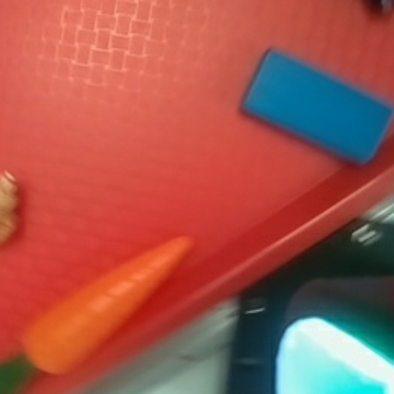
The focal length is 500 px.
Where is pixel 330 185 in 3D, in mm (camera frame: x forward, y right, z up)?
(245, 62, 5)

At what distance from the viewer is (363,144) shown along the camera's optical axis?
0.239 m

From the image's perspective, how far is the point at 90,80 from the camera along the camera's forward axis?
0.772 feet

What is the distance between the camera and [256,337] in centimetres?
24.7

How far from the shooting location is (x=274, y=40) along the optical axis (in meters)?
0.239

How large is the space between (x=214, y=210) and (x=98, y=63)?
90 mm

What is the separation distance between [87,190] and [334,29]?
5.46 inches

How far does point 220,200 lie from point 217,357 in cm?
7.9

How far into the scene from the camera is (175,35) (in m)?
0.235

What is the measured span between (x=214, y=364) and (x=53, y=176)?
12.5cm

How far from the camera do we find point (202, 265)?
24.4cm

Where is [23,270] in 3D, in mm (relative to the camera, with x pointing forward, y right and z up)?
(244, -87, -38)

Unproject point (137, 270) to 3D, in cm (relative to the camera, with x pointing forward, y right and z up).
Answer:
(22.7, -2.6, -3.3)

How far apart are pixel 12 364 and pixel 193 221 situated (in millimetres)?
113

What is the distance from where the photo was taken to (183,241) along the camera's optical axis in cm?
23.1

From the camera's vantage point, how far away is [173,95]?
0.238 m

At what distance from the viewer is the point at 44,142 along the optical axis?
237 mm

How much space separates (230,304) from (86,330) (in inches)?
2.77
